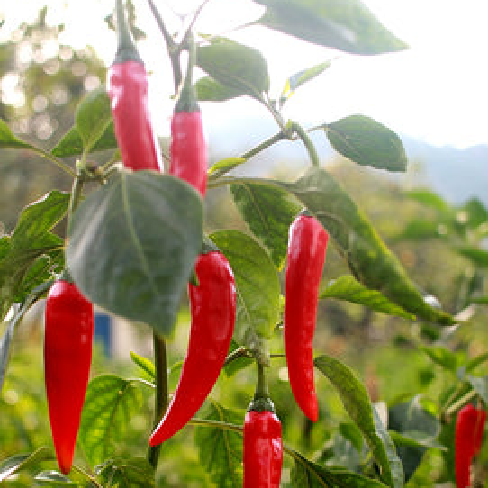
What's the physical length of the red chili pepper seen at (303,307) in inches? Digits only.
3.6
